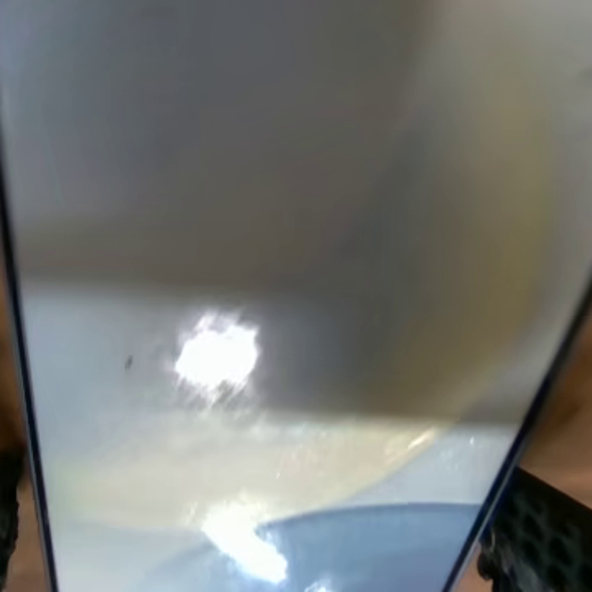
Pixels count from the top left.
What horizontal-and-vertical displacement aligns the gripper with the phone in mm? Format: JSON Positive means left and up. -> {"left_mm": -10, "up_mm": 56}
Give the depth of the phone relative to the camera. Measure in mm. Format: JSON -> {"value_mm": 66}
